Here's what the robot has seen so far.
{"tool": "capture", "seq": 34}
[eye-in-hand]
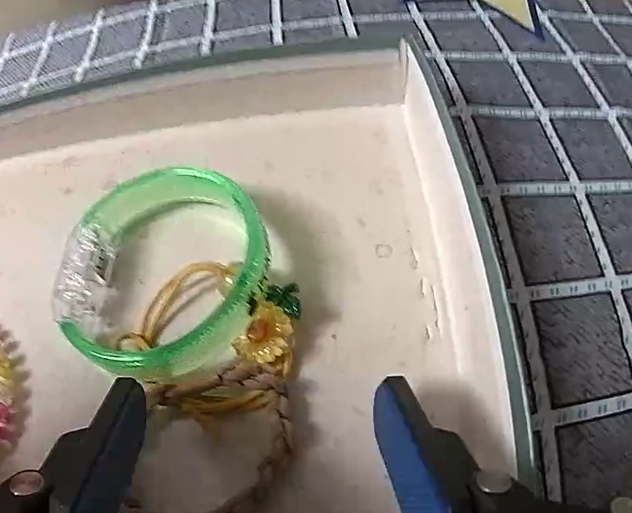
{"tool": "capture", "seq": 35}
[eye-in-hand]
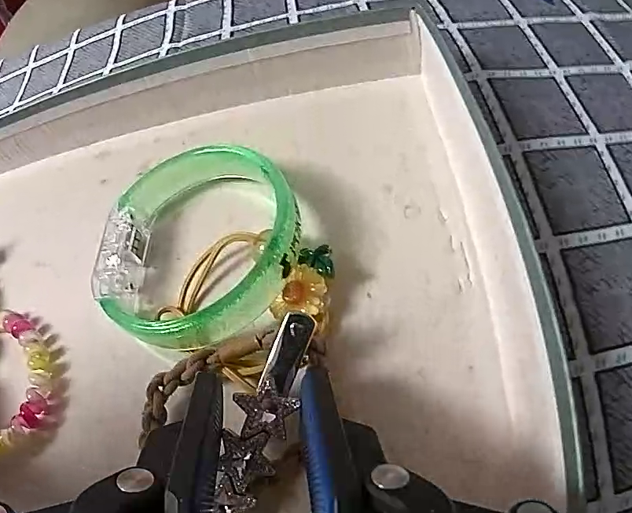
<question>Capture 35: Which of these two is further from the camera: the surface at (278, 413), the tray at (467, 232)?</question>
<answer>the tray at (467, 232)</answer>
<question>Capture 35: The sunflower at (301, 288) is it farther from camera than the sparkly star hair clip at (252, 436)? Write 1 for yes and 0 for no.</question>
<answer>1</answer>
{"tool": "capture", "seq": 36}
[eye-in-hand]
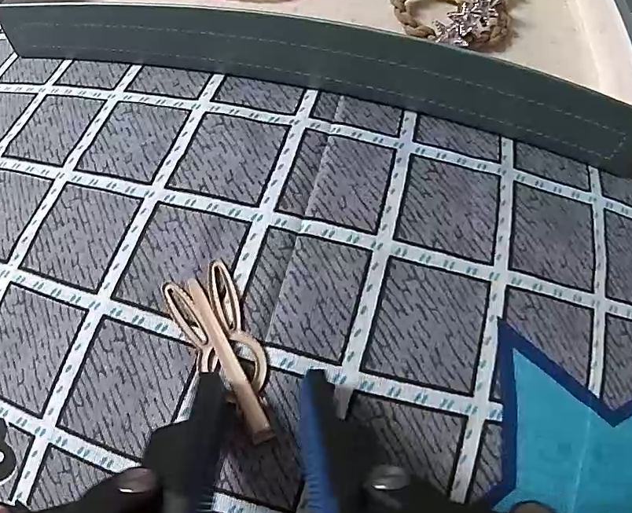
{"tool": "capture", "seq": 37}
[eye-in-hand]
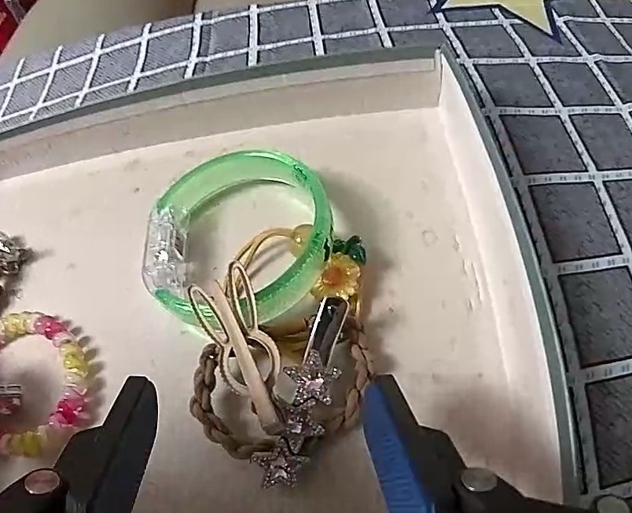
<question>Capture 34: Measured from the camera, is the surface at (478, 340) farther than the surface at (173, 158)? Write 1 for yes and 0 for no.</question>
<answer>0</answer>
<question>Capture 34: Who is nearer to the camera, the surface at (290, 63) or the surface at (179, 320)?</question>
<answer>the surface at (179, 320)</answer>
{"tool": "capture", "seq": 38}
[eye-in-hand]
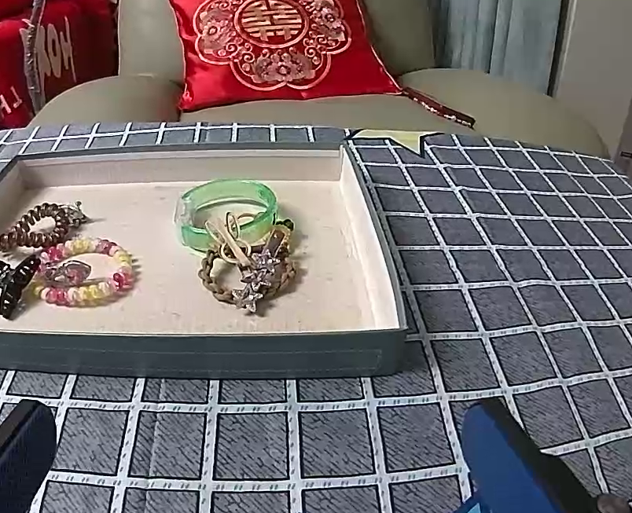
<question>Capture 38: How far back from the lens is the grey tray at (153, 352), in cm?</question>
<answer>about 22.1 cm</answer>
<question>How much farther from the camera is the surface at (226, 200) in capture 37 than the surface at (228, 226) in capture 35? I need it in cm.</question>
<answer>3.0 cm</answer>
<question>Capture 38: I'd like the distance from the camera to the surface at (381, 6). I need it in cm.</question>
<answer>about 104.6 cm</answer>
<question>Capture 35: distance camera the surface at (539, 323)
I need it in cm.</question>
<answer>about 10.8 cm</answer>
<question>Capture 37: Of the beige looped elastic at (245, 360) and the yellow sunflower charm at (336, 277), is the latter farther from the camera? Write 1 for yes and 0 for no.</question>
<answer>1</answer>
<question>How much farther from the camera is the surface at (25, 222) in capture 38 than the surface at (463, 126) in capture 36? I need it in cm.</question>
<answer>13.4 cm</answer>
